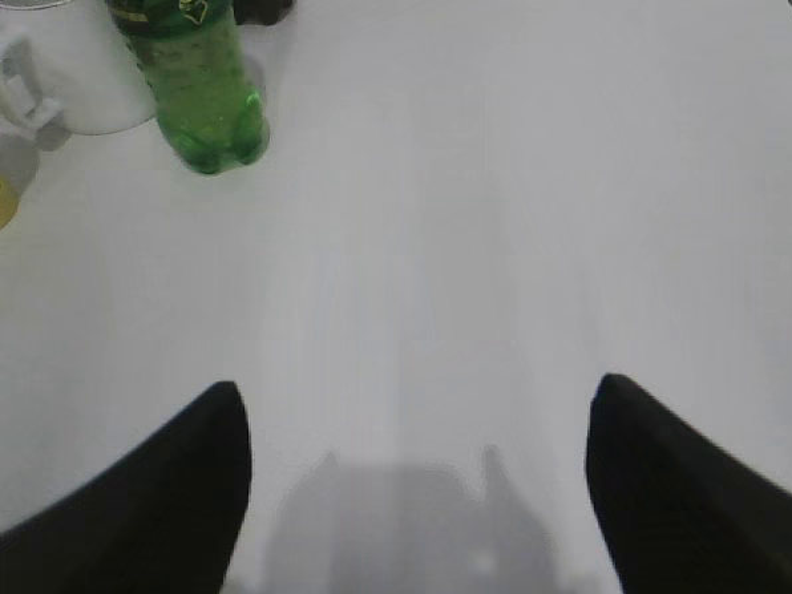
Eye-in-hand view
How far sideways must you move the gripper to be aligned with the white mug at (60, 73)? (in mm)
For the white mug at (60, 73): 191 mm left.
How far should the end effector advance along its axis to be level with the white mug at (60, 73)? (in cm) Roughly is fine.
28 cm forward.
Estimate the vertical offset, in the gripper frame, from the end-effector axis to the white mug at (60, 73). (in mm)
You'd move 35 mm up.
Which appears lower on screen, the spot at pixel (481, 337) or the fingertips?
The fingertips are lower in the picture.
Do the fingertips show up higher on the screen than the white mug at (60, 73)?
No.
